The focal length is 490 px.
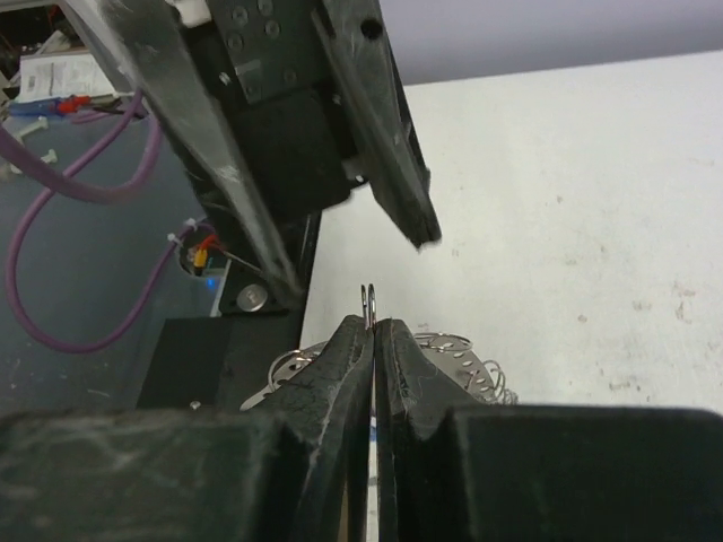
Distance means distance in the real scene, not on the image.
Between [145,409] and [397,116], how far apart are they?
368mm

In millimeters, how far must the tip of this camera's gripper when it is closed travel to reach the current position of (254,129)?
100

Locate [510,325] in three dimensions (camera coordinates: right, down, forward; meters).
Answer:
(0.125, 0.046, 0.405)

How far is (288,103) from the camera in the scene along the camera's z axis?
19.6cm

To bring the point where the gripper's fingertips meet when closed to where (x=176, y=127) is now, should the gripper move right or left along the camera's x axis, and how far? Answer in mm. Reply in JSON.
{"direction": "left", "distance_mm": 64}

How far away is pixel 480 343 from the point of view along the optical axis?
40.0cm

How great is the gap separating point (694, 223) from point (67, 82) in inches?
35.15

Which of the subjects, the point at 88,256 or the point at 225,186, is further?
the point at 88,256

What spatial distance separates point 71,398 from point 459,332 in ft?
1.147

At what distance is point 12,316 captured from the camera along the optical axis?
20.66 inches

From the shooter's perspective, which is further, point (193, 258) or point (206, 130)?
point (193, 258)

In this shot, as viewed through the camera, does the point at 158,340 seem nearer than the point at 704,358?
No

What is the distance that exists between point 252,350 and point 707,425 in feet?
1.398

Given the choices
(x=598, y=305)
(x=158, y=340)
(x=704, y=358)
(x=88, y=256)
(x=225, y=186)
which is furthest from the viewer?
(x=88, y=256)

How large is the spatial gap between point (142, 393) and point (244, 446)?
0.446m

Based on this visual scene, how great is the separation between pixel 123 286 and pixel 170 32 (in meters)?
0.411

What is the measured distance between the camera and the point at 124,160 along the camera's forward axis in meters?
0.662

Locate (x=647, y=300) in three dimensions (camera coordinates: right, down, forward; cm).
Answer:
(23.7, 2.5, 39.2)

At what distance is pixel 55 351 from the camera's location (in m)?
0.485

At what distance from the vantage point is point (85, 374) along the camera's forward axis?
461mm

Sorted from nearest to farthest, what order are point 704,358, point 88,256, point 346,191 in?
point 346,191
point 704,358
point 88,256

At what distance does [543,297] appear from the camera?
0.414 m

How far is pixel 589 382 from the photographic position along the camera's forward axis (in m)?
0.362

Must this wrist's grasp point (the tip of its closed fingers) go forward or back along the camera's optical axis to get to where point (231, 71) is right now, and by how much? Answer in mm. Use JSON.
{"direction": "forward", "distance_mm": 40}

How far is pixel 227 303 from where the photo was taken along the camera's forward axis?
0.471 m

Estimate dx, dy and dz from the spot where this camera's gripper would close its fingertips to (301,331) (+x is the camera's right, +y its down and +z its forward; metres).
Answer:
(-0.057, 0.036, 0.295)

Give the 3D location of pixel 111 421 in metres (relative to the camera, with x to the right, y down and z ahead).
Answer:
(-0.017, 0.010, 0.035)
